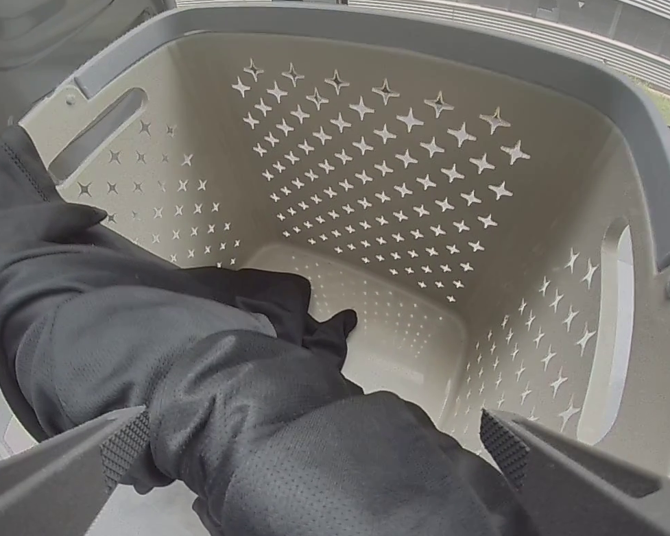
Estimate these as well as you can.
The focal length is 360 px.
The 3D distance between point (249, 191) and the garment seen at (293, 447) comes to 0.360 m.
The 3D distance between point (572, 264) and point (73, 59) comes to 0.597 m.
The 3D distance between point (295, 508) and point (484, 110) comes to 0.233 m.
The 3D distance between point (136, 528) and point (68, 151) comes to 0.443 m.
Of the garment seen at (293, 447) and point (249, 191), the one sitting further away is point (249, 191).
